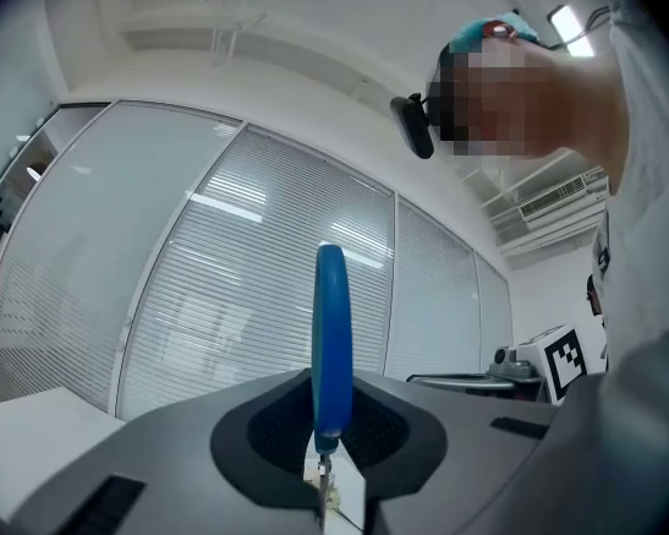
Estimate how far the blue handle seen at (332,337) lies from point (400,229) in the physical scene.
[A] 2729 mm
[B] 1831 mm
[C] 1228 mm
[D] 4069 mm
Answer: [C]
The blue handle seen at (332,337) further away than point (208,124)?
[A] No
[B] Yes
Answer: [A]
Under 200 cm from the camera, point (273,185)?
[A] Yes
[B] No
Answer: [A]
